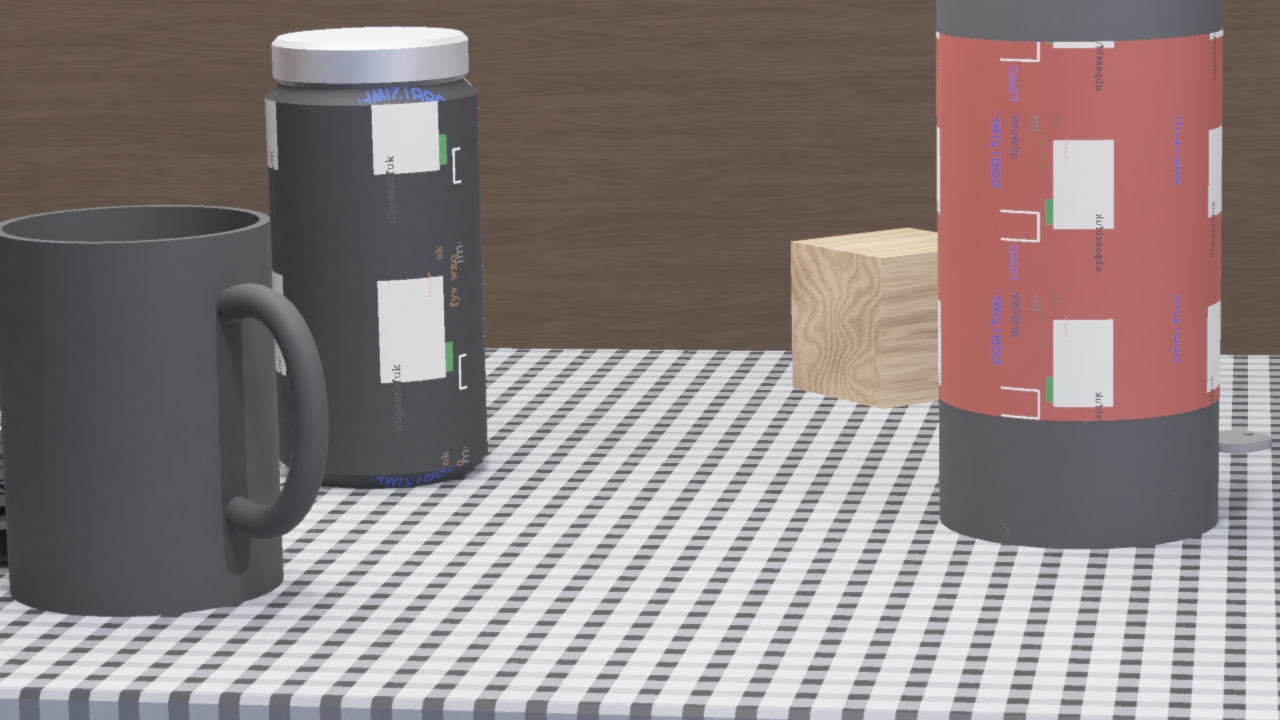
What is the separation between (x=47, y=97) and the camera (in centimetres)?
418.8

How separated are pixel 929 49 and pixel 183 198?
898 millimetres

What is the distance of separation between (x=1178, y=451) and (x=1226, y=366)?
305 mm

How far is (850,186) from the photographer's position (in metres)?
4.192

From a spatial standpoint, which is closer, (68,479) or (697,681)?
(697,681)

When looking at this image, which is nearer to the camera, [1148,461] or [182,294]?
[182,294]

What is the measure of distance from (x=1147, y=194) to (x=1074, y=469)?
8.6 centimetres

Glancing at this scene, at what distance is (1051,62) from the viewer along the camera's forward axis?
3.480 ft

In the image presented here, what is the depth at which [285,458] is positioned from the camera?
1.206m

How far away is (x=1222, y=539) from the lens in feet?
3.590

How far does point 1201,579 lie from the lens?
3.426 feet

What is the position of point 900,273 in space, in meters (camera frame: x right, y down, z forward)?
(0.096, -0.032, 1.310)

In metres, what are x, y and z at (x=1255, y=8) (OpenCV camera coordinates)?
(0.719, -0.411, 4.149)

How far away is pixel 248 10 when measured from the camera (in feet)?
13.670

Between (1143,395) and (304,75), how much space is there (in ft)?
0.980

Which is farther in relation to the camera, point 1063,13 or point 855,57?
point 855,57

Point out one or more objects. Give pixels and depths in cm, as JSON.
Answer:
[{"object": "block", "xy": [866, 317], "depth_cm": 131.5}]

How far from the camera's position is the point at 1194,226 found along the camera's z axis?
108.0 cm
